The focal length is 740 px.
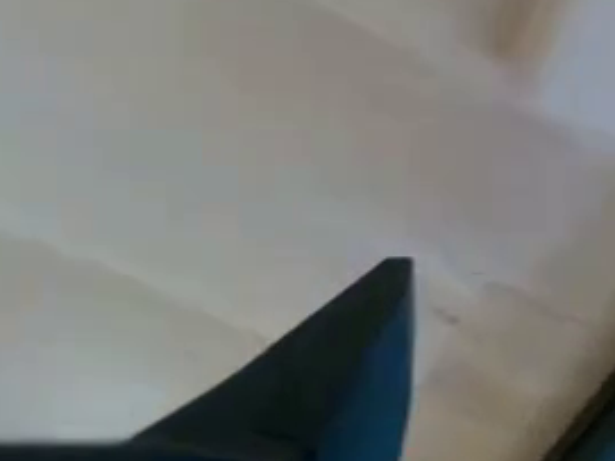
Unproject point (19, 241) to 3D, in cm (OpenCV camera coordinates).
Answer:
(-7.3, 0.2, 20.9)

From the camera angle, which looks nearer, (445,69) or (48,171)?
(445,69)

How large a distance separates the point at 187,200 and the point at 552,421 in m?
0.132

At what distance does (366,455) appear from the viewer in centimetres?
7.8

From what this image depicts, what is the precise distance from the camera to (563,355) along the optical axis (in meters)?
0.216

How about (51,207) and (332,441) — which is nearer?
(332,441)

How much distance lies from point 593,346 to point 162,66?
146mm

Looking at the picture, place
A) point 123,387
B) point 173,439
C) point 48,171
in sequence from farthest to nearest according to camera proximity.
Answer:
point 123,387
point 48,171
point 173,439

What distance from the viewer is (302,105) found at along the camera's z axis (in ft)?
0.604

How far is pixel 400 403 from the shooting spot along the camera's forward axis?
94mm

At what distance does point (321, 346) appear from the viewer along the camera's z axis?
7.9 cm

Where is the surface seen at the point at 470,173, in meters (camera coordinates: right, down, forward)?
(0.043, -0.015, 0.189)

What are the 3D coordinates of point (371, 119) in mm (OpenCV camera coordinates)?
(16, -28, 184)

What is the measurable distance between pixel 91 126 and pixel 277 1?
2.22 inches

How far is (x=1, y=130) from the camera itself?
19.4 centimetres

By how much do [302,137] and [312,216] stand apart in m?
0.023

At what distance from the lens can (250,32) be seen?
177 millimetres

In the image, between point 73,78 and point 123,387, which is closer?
point 73,78

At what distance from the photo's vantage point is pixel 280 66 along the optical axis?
0.590 feet

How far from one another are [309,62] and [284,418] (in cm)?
12.7

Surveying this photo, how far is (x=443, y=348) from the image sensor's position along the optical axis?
21.6 cm

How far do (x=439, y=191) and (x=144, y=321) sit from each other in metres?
0.090

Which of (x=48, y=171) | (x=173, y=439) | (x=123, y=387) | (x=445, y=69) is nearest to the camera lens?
(x=173, y=439)
